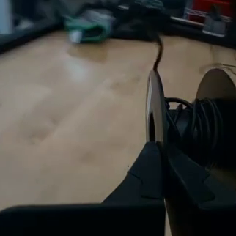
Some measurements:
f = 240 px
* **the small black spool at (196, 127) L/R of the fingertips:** right
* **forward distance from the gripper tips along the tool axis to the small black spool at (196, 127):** 2 cm
